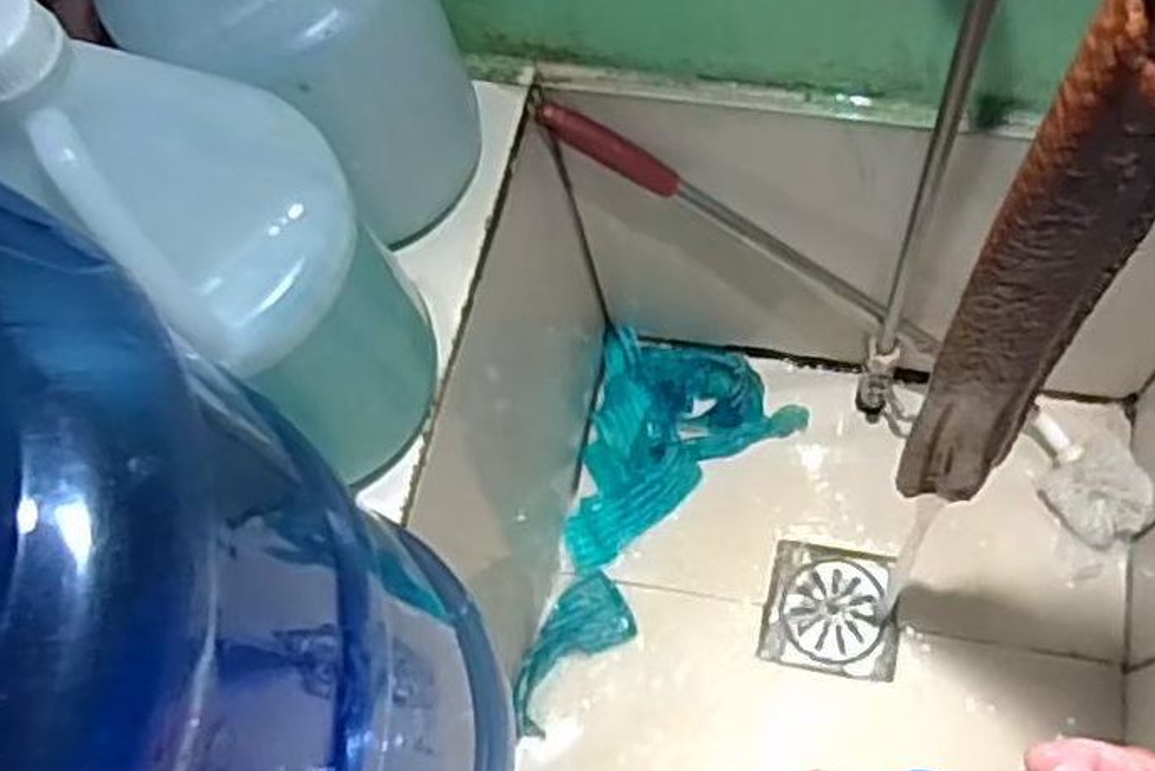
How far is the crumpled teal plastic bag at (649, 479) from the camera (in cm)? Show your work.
Opposite edges: (793, 406), (523, 736)
Physical size ≈ 36.9 cm
Size in the image = √((793 − 523)² + (736 − 406)²) = 426 px
Focal length ≈ 1070 px
Distance = focal length × physical size / size in the image = 1070 × 36.9 / 426 = 92.7 cm
